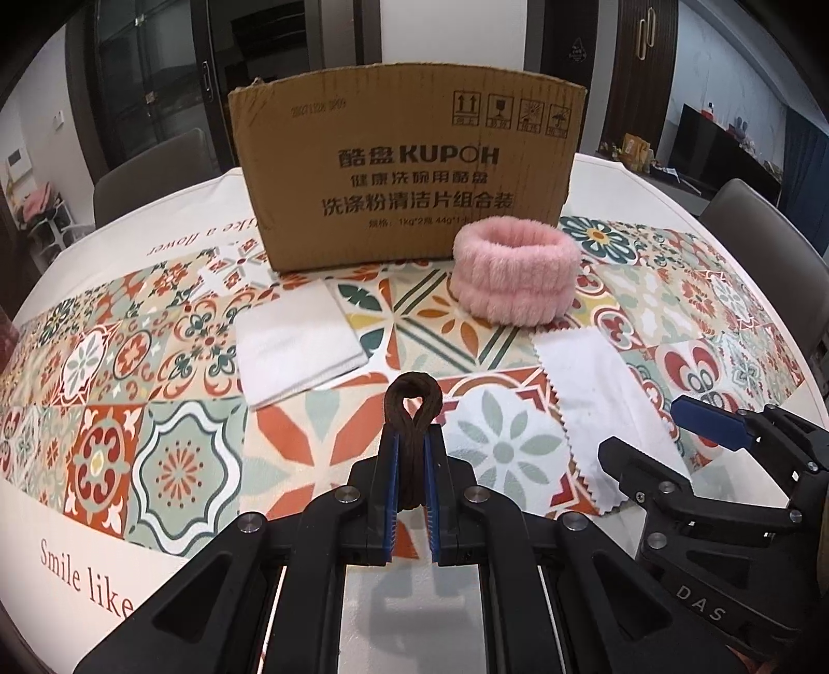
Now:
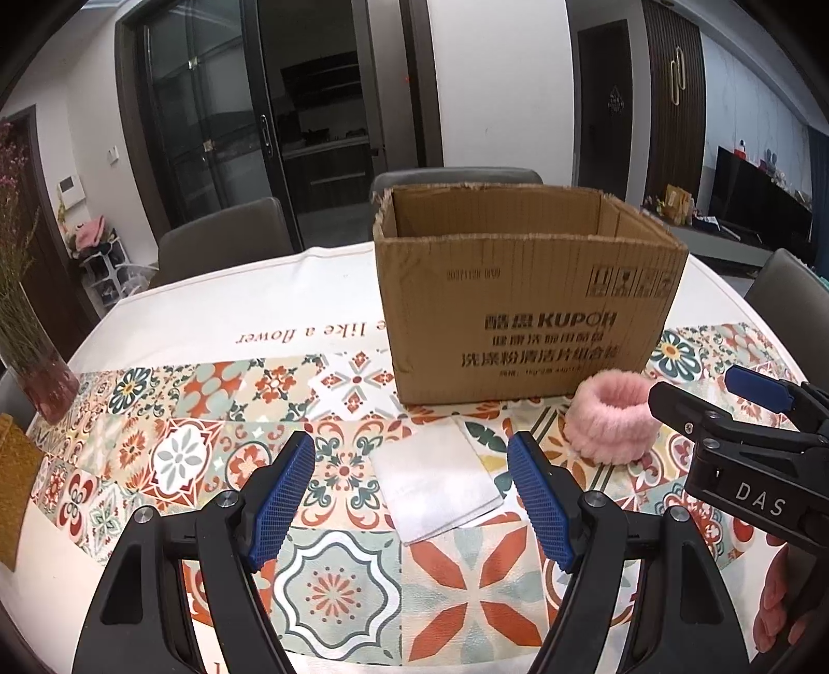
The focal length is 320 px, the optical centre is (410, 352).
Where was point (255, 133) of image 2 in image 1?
[198, 82]
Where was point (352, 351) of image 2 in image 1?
[243, 239]
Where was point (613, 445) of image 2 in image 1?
[507, 293]
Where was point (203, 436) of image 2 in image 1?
[104, 338]
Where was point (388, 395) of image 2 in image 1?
[266, 269]
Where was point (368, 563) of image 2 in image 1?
[213, 433]
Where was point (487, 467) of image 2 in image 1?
[354, 325]
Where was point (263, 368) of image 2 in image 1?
[163, 269]
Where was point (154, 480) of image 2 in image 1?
[62, 390]
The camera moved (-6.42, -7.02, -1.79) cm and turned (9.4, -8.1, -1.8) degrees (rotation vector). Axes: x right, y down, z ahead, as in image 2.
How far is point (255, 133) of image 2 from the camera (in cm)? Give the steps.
Same point in image 1: (198, 82)
Lens distortion: too large to triangulate
Depth by eye ≈ 106.6 cm
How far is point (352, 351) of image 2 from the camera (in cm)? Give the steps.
Same point in image 1: (243, 239)
Lens distortion: too large to triangulate
Depth by eye ≈ 33.6 cm
